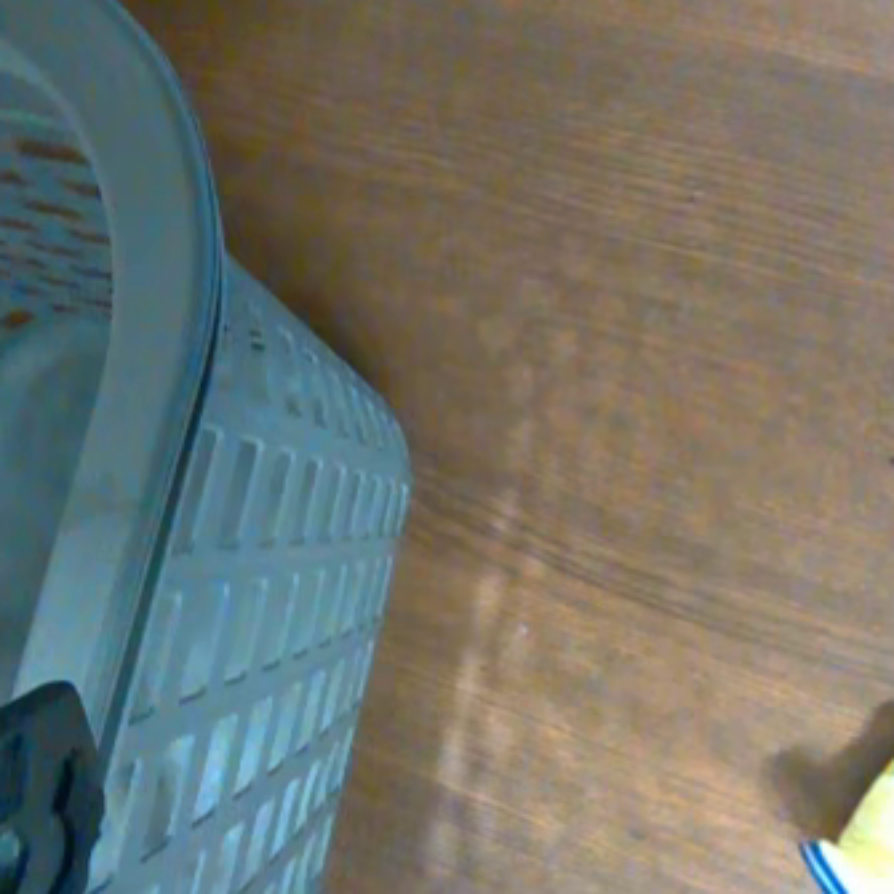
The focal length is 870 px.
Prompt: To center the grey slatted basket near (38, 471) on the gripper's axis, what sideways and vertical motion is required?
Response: left 242 mm; down 138 mm

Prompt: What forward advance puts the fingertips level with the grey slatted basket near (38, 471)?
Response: 301 mm

